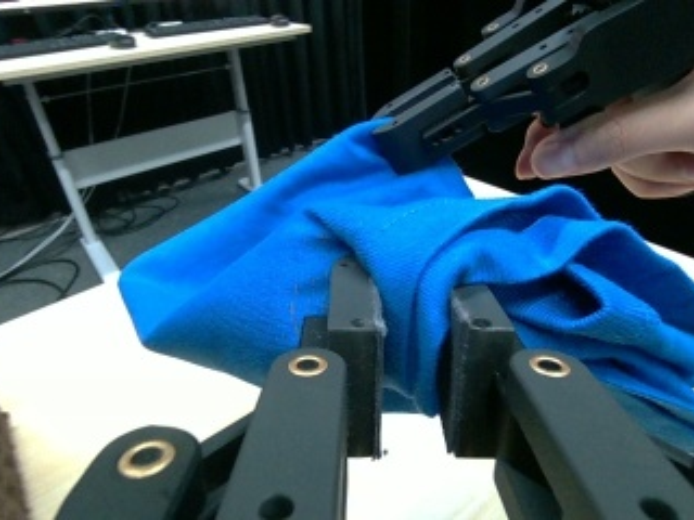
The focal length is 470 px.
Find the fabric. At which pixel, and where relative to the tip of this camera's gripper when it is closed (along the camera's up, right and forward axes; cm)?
[408,261], offset (0.7, 0.0, -2.3)

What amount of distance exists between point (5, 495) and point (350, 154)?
249mm

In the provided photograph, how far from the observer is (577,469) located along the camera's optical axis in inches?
1.97

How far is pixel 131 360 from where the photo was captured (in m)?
0.37

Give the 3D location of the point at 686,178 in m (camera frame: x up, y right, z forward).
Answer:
(0.034, 0.141, 0.191)

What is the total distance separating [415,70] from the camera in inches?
61.93

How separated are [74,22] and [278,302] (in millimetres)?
2069

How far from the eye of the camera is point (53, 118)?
1.88m

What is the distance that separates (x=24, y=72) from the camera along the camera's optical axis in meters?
1.29

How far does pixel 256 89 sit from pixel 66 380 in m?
2.25

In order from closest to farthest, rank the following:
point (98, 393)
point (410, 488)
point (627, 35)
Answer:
1. point (627, 35)
2. point (410, 488)
3. point (98, 393)

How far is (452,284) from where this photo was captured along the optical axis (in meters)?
0.09

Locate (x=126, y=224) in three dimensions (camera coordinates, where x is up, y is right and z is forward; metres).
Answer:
(0.157, -0.965, 2.085)

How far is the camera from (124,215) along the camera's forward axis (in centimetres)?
216.6

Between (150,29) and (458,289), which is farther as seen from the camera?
(150,29)

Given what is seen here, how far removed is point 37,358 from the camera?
381 millimetres

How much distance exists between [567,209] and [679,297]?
31mm

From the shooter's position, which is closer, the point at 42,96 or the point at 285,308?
the point at 285,308
